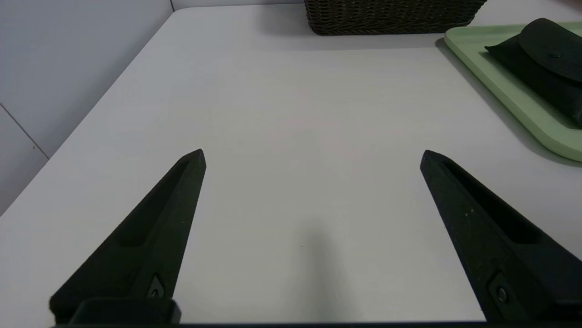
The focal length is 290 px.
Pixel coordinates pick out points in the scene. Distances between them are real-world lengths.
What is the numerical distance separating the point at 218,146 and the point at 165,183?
0.18 m

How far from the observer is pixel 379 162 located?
245 mm

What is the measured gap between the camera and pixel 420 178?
0.23 m

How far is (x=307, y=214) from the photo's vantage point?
211 mm

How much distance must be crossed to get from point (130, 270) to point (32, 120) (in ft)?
0.96

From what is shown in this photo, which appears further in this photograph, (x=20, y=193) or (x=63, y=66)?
(x=63, y=66)

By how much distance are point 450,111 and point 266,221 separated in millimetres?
216

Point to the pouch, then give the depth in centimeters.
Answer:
[541, 59], 30.0 centimeters

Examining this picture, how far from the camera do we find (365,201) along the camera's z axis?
0.22m

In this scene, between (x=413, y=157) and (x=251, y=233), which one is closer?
(x=251, y=233)

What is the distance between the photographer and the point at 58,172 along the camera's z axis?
25.2 centimetres

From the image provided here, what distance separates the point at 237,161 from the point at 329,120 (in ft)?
0.33

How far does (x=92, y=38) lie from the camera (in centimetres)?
34.7

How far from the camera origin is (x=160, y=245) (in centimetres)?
7.8

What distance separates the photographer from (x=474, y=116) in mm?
285

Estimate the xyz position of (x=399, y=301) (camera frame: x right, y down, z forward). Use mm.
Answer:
(62, 77, 167)

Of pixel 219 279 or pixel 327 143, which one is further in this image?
pixel 327 143

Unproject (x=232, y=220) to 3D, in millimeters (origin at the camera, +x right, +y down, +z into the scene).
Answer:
(-42, 39, 211)
